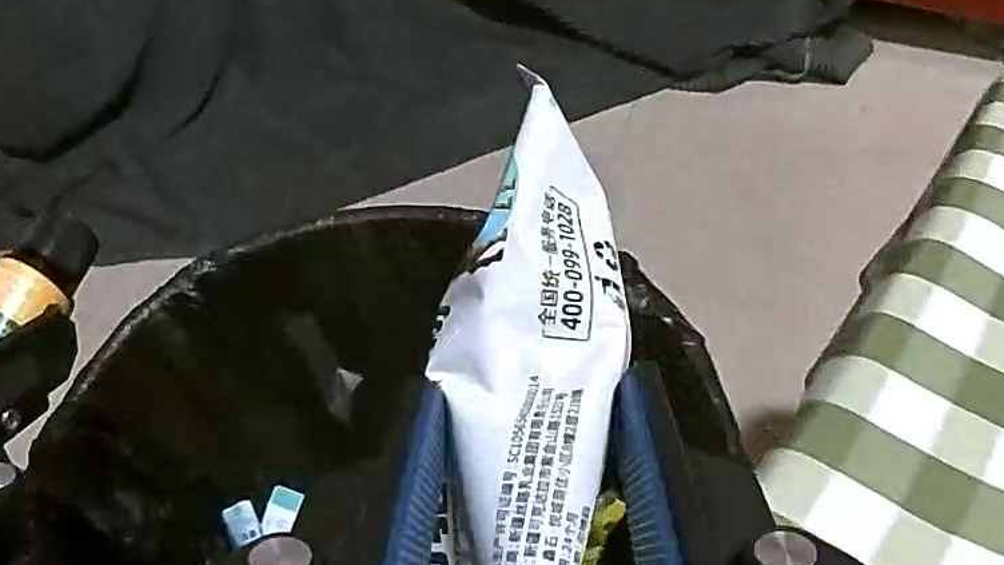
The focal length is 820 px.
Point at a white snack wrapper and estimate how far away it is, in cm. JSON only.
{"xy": [528, 358], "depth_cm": 11.9}
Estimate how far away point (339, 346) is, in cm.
31.5
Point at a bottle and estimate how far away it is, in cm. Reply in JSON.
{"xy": [38, 279], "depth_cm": 16.9}
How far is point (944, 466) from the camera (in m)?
0.144
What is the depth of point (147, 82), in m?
1.254
